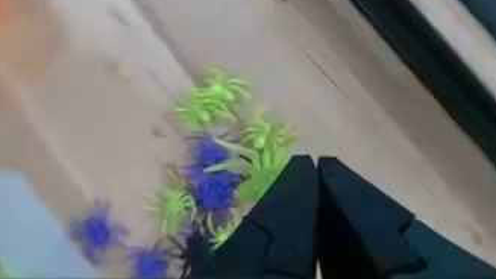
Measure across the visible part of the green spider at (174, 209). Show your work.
Actual span ≈ 2.2 cm
Edge pixels: (162, 190), (183, 223)
Span in pixels = sqrt((183 - 162)^2 + (223 - 190)^2) = 39 px
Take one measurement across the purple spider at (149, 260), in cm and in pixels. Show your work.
Actual span ≈ 2.4 cm
Edge pixels: (126, 260), (169, 260)
Span in pixels = 169 - 126 = 43 px
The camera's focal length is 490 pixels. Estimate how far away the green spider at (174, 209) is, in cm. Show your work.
Distance from the camera = focal length * actual span / span in pixels = 490 * 2.2 / 39 = 27.6 cm
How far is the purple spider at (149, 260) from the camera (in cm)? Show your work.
Distance from the camera = focal length * actual span / span in pixels = 490 * 2.4 / 43 = 27.3 cm
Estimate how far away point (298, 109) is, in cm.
27.2
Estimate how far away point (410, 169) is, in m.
0.26
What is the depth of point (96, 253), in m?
0.27
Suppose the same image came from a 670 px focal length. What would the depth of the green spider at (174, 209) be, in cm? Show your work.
Distance from the camera = focal length * actual span / span in pixels = 670 * 2.2 / 39 = 37.8 cm
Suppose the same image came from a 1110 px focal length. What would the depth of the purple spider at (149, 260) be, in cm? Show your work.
Distance from the camera = focal length * actual span / span in pixels = 1110 * 2.4 / 43 = 62.0 cm
